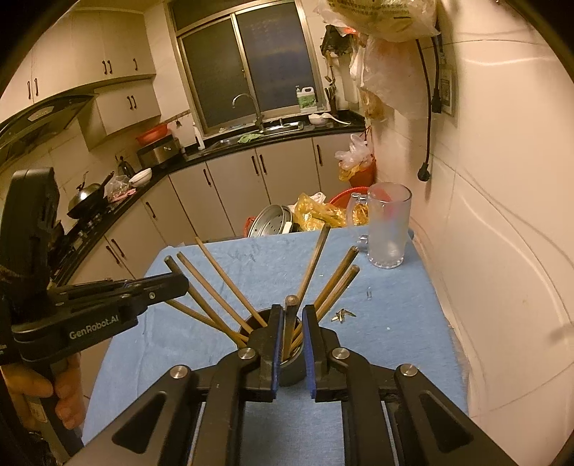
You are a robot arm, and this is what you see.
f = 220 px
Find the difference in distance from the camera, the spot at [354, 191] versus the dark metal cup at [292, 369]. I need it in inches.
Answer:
24.2
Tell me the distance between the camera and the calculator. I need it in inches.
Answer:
can't see any calculator
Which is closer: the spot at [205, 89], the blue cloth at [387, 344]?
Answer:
blue cloth at [387, 344]
